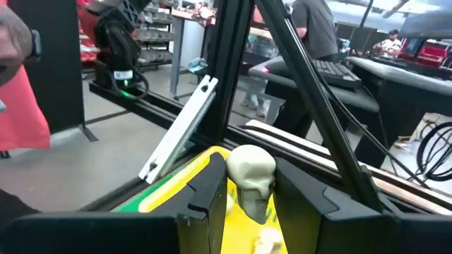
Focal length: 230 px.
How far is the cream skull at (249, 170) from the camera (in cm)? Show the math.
Physical span: about 3.0 cm
Opposite edges: (242, 208), (255, 145)
Span in the image = sqrt((255 - 242)^2 + (208 - 145)^2) = 64 px
Distance = focal length * physical span / span in the image = 230 * 3.0 / 64 = 10.8 cm
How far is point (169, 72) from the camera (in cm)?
326.3
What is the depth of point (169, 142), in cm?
27.5
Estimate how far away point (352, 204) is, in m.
0.06
